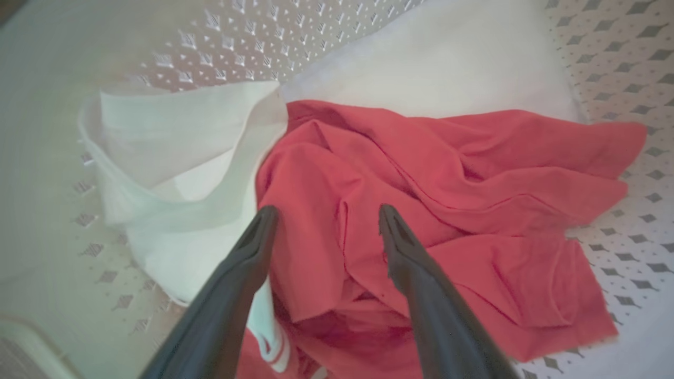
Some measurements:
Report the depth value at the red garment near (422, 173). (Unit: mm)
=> 146
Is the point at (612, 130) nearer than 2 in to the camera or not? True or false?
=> False
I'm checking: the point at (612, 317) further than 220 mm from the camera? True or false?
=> False
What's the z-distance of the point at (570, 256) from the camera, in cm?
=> 14.2
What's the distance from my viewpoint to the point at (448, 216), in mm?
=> 149
